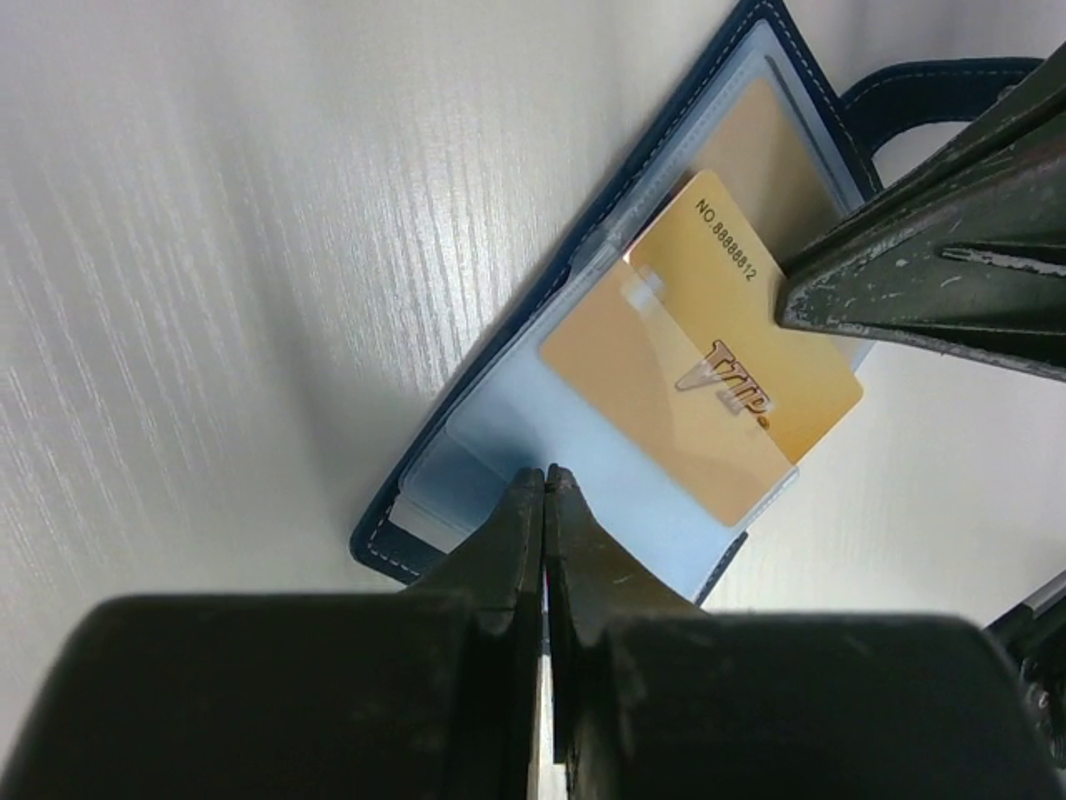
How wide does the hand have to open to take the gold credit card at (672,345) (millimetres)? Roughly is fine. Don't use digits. Fifty-two millimetres.
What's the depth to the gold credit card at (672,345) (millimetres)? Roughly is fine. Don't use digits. One hundred fifty-two millimetres.
